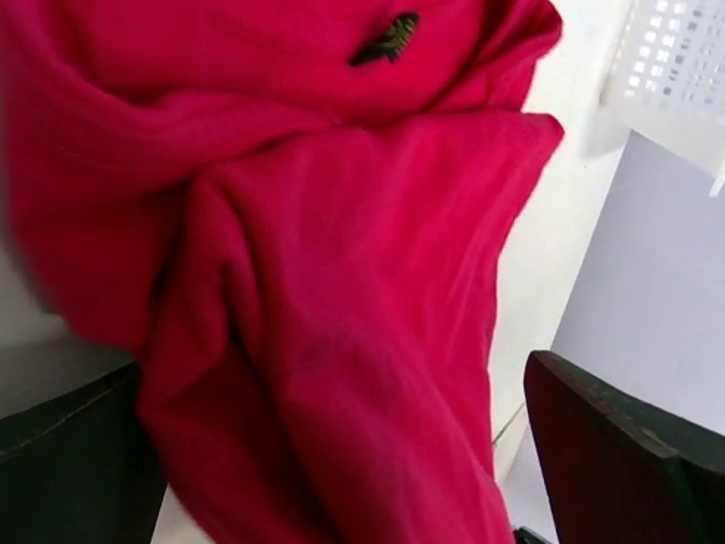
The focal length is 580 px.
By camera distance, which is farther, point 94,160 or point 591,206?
point 591,206

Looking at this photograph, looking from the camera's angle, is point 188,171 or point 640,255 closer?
point 188,171

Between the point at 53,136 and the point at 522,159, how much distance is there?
0.171m

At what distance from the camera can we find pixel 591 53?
1.238ft

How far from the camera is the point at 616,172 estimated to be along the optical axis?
2.300 ft

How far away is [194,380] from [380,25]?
103mm

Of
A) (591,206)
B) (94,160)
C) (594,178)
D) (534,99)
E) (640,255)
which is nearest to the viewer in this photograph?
(94,160)

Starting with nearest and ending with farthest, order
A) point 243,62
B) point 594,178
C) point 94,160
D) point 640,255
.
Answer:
point 94,160, point 243,62, point 594,178, point 640,255

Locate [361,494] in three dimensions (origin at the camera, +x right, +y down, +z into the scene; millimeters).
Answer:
(0, 46, 117)

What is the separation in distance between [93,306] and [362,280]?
58 mm

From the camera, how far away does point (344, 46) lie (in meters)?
0.149

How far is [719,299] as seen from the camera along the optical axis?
679 millimetres

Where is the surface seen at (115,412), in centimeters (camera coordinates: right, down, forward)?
(-4.7, 2.7, 10.9)

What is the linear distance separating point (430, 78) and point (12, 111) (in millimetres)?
126

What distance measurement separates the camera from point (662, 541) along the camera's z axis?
76 millimetres

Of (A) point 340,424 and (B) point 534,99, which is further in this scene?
(B) point 534,99

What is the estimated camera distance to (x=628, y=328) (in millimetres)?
749

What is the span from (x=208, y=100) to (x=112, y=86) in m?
0.017

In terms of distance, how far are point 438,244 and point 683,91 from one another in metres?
0.328

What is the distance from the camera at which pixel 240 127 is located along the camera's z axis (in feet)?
0.390

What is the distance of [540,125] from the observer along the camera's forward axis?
0.761 feet

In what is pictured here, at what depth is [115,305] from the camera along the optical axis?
4.46 inches

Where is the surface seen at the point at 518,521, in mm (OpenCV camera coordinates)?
(261, 418, 937)
